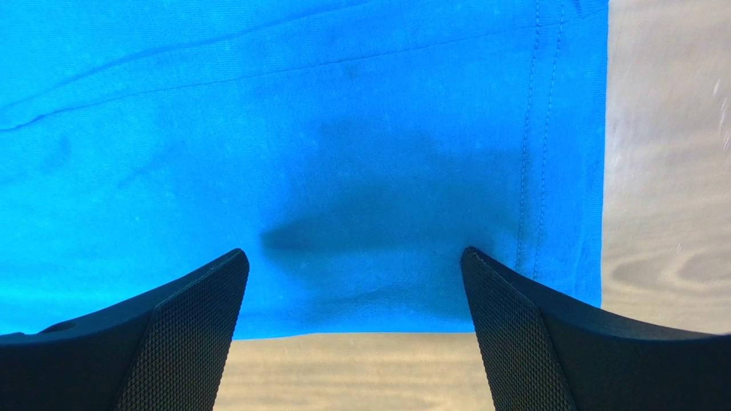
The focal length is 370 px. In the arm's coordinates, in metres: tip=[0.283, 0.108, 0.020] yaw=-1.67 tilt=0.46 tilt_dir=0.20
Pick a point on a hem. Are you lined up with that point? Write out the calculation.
Hem: at (549, 172)
Where the gripper would land: (357, 247)
Offset right in the image ≈ 0.071 m
Offset up in the image ≈ 0.035 m
Image right, in the arm's axes = (cos(yaw), sin(yaw)) = (cos(-1.67), sin(-1.67)) = (-0.099, -0.995)
Image up, in the arm's axes = (-sin(yaw), cos(yaw)) = (0.995, -0.099)
Move = offset right · image right + offset up · image up = 0.071 · (-0.099, -0.995) + 0.035 · (0.995, -0.099) = (0.028, -0.074) m
Target = tip + move = (0.283, 0.108) + (0.028, -0.074) = (0.311, 0.034) m
Distance to move = √(0.028² + (-0.074)²) = 0.079 m
Lined up (within 0.02 m)? 0.079 ≥ 0.02, so no
